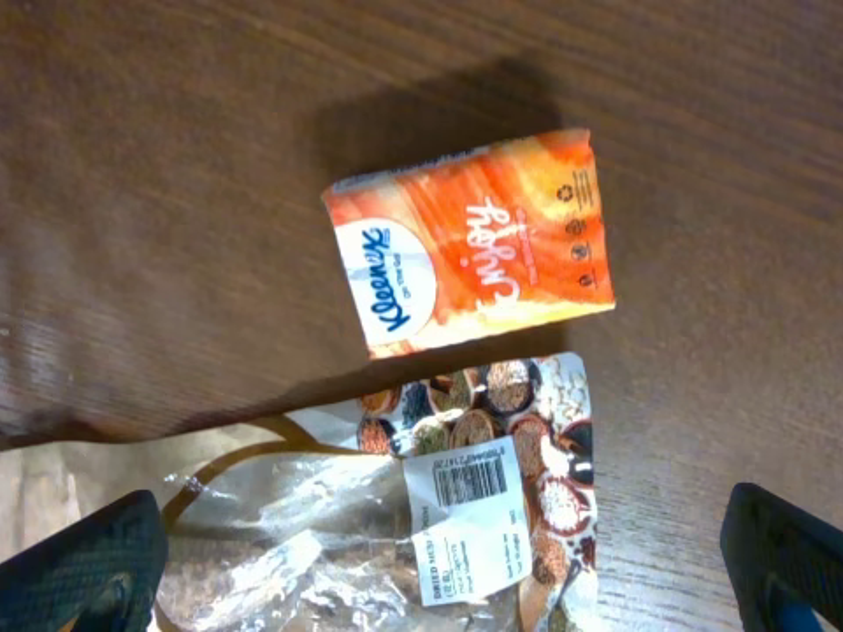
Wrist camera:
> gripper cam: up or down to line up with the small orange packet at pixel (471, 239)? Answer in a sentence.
The gripper, to aim squarely at the small orange packet at pixel (471, 239), must move in the image up.
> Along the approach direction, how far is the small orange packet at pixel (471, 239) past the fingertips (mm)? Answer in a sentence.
Projected onto the approach axis, the distance from the fingertips to the small orange packet at pixel (471, 239) comes to 80 mm.
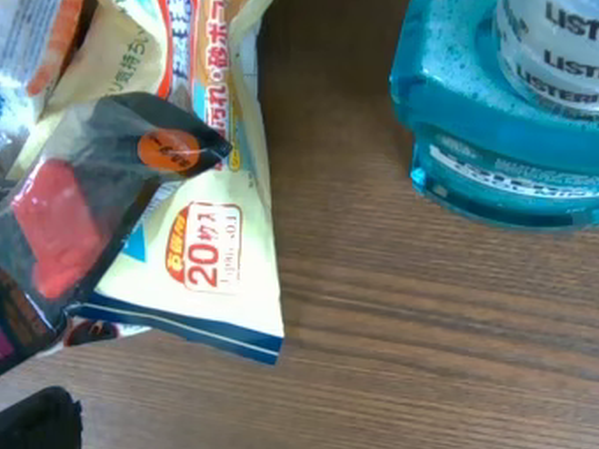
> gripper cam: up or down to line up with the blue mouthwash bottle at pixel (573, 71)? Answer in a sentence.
The gripper, to aim squarely at the blue mouthwash bottle at pixel (573, 71), must move in the image up.
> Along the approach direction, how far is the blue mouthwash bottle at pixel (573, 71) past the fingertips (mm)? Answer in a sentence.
Projected onto the approach axis, the distance from the fingertips to the blue mouthwash bottle at pixel (573, 71) comes to 11 mm.
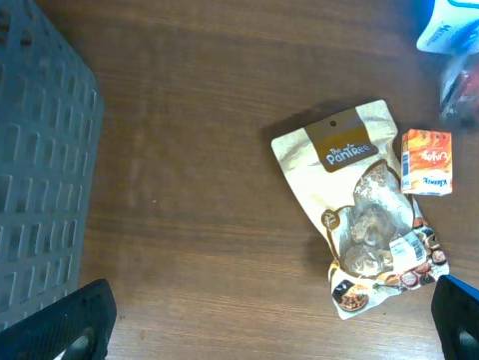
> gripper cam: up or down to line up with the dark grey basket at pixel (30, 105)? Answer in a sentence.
The gripper, to aim squarely at the dark grey basket at pixel (30, 105), must move in the image up.
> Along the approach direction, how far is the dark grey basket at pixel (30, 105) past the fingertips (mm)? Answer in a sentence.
Projected onto the approach axis, the distance from the fingertips to the dark grey basket at pixel (30, 105) comes to 184 mm.
